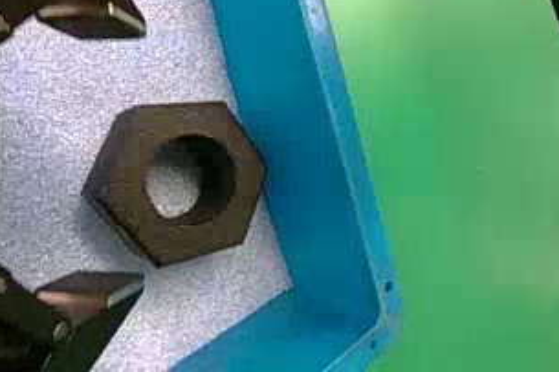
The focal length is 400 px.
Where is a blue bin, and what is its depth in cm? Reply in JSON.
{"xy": [323, 328], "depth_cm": 26.0}
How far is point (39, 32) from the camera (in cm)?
21.2
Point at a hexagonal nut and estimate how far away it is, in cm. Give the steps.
Pixel: (197, 125)
Opposite edges: (91, 203), (257, 156)
Size in pixels = √((257 − 91)² + (203 − 156)²) = 173 px
True size ≈ 9.6 cm
Distance = focal length × true size / size in pixels = 400 × 9.6 / 173 = 22.2 cm
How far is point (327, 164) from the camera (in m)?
0.240
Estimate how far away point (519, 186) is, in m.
0.572
